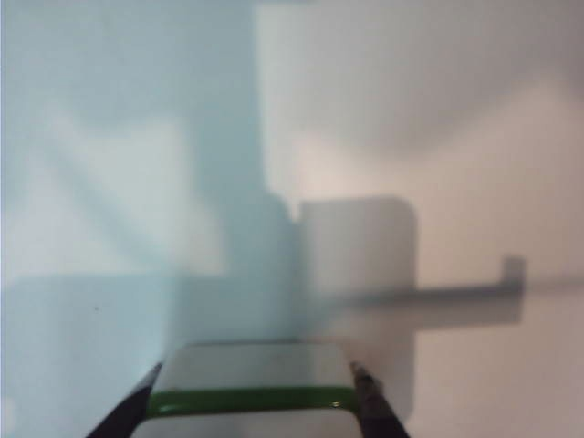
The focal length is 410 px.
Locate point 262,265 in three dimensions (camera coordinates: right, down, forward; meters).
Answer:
(-0.009, 0.011, 0.102)

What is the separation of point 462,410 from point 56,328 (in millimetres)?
109

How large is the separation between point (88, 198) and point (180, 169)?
22 mm

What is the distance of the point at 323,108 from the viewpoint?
9.6 cm

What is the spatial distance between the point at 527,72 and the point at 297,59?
5.5 centimetres

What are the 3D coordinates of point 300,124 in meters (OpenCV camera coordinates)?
(0.000, -0.022, 0.096)

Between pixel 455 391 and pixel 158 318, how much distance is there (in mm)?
83

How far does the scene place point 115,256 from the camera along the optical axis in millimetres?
98

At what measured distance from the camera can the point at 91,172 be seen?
9.4 centimetres

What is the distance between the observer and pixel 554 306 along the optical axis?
113 millimetres

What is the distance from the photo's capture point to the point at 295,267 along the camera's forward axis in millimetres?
103

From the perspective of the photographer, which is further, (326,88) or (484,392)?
(484,392)

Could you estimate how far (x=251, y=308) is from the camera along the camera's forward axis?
4.11 inches

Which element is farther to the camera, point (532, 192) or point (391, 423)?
point (532, 192)

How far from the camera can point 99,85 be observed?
90mm

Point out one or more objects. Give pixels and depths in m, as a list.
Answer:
- tile (251, 390): 0.084 m

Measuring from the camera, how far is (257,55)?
0.092 meters
